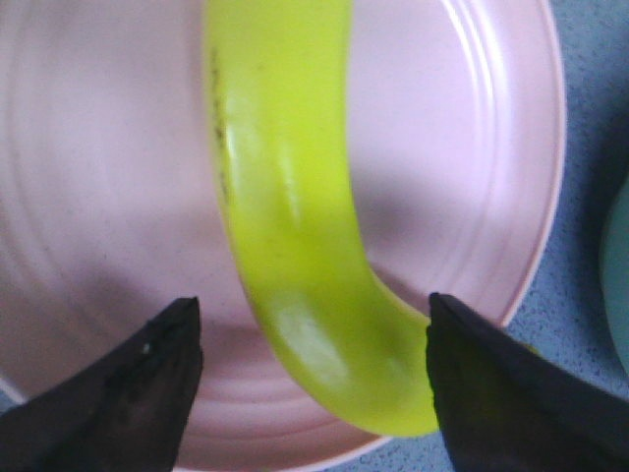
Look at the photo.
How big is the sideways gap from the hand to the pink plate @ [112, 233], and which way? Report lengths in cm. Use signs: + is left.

+5.4

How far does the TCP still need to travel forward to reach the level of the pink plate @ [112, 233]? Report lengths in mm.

25

